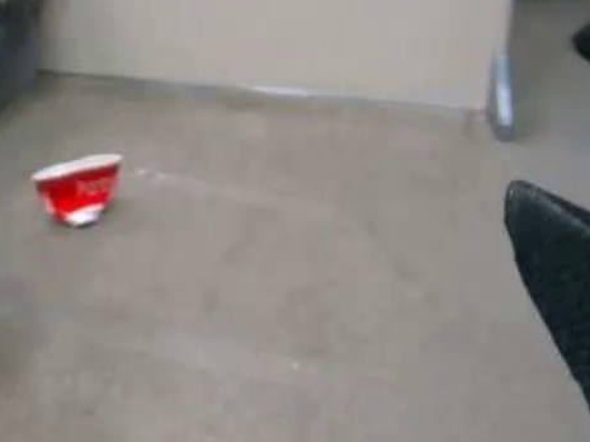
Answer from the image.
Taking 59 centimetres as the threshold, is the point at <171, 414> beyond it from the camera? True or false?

True.

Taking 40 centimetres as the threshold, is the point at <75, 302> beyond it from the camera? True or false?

True.

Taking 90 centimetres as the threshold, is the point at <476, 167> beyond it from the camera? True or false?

True.

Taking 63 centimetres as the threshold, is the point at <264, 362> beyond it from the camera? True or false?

True.

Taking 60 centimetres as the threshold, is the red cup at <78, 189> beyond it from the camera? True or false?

True.

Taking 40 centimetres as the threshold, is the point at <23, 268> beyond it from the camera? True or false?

True.

